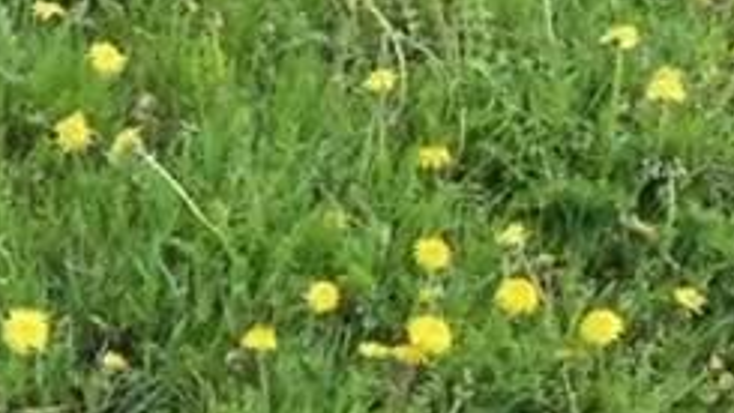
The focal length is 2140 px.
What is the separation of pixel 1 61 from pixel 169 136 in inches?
12.2

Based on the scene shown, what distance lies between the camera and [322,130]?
3.52m

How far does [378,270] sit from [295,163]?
0.25 metres

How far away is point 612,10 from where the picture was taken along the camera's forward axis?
12.6ft

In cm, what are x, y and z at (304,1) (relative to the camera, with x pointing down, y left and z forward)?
(-37, 11, 383)

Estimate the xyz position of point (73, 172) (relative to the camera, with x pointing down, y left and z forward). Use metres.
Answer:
(-0.06, 0.47, 3.43)

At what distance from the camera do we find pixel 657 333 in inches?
131

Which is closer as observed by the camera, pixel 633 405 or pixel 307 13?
pixel 633 405

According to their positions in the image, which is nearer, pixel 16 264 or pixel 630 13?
pixel 16 264

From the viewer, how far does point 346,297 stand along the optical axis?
328cm

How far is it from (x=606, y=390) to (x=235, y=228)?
0.62m

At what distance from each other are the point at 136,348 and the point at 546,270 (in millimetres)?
661

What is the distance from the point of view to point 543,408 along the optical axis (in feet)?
10.5

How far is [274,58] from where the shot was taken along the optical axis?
3699 mm

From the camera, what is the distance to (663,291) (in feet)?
11.1

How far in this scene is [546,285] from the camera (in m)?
3.38

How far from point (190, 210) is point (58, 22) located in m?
0.56

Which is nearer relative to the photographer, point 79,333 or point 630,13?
point 79,333

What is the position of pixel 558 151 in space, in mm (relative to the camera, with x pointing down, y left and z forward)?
(-91, -315, 3568)

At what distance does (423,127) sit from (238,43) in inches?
15.0

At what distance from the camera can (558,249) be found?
3.47 m
